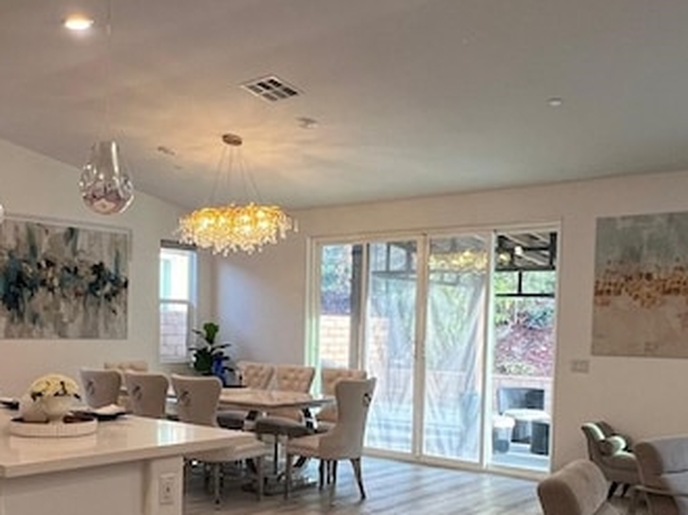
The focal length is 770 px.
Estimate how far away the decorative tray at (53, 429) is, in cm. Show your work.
Edges: (9, 429), (97, 428)
Physical span ≈ 35.7 cm
Apparent span = √((97 − 9)² + (429 − 428)²) = 88 px
Distance = focal length × physical span / apparent span = 770 × 35.7 / 88 = 312.4 cm
